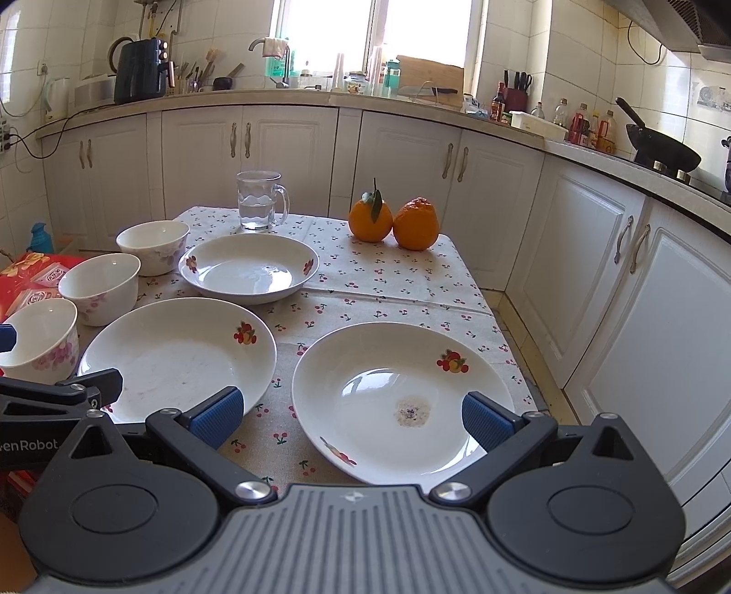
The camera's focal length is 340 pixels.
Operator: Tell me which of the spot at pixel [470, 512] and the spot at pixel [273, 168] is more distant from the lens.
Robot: spot at pixel [273, 168]
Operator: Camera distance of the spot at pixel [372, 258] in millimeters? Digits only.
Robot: 538
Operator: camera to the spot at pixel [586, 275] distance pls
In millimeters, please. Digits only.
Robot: 881
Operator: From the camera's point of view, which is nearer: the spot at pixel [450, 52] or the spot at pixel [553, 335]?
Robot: spot at pixel [553, 335]
